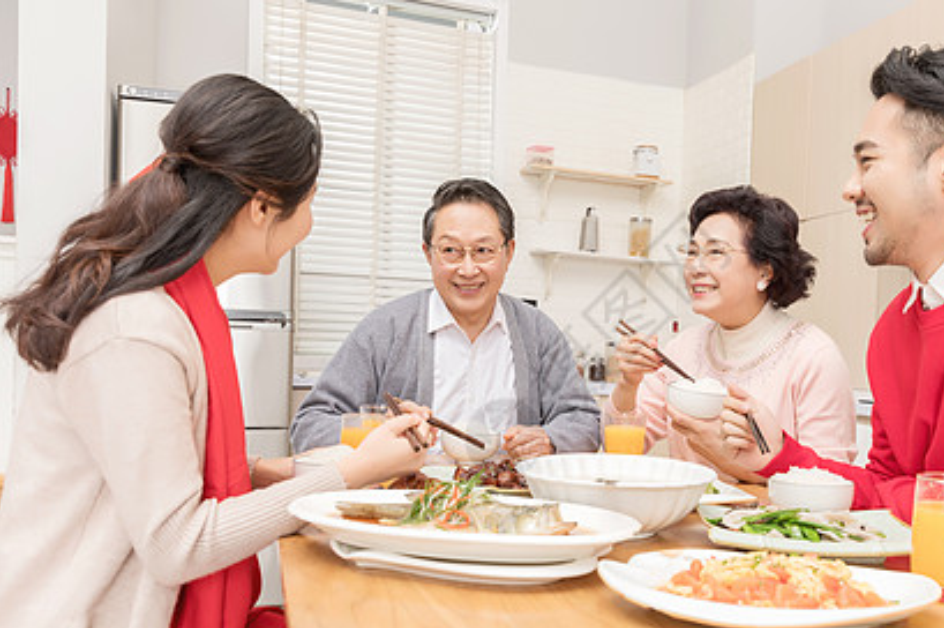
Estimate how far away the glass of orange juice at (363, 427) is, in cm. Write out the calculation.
Opposite edges: (340, 444), (383, 404)
Actual span ≈ 10.8 cm
Span in the image = √((383 − 340)² + (444 − 404)²) = 59 px
Focal length ≈ 890 px
Depth = focal length × actual span / span in the image = 890 × 10.8 / 59 = 162.9 cm
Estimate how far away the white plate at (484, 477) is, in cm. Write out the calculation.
Opposite edges: (420, 470), (525, 481)
Actual span ≈ 18.2 cm
Span in the image = √((525 − 420)² + (481 − 470)²) = 106 px
Depth = focal length × actual span / span in the image = 890 × 18.2 / 106 = 152.8 cm
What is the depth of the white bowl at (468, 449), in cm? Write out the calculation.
Opposite edges: (438, 442), (501, 443)
Actual span ≈ 11.2 cm
Span in the image = √((501 − 438)² + (443 − 442)²) = 63 px
Depth = focal length × actual span / span in the image = 890 × 11.2 / 63 = 158.2 cm
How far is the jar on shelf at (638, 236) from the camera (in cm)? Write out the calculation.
Opposite edges: (640, 216), (639, 257)
Actual span ≈ 24.1 cm
Span in the image = √((640 − 639)² + (257 − 216)²) = 41 px
Depth = focal length × actual span / span in the image = 890 × 24.1 / 41 = 523.1 cm
